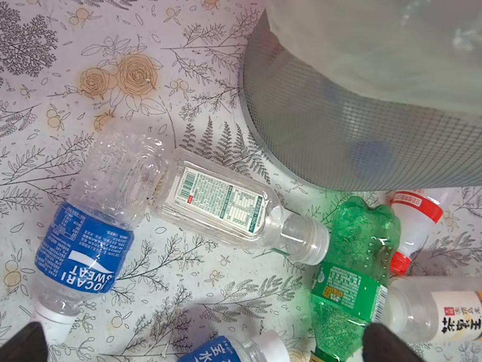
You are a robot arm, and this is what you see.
1. With the origin at the Pocari Sweat bottle located at column 87, row 242 and x increasing to the right in the image, is the green bottle located at column 350, row 284's x coordinate positive or negative?
positive
2. Is it false that the green bottle located at column 350, row 284 sits left of the photo's centre?
yes
